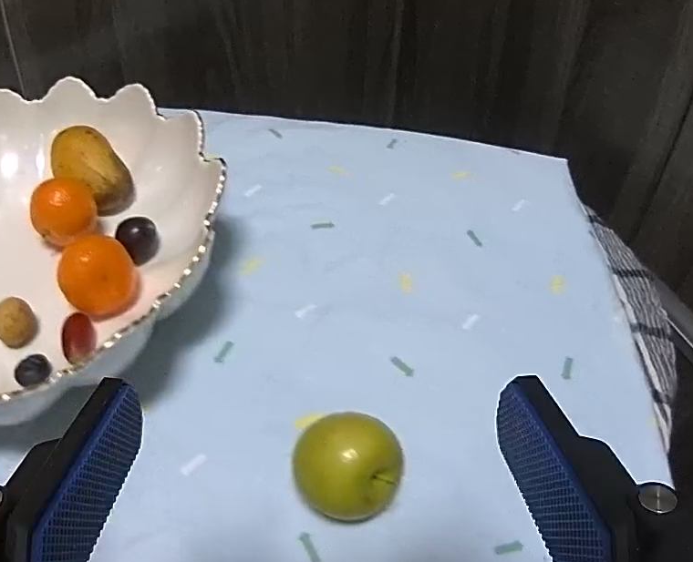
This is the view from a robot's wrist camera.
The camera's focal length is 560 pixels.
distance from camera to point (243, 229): 0.368 metres
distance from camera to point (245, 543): 0.232 metres
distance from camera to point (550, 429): 0.096 metres
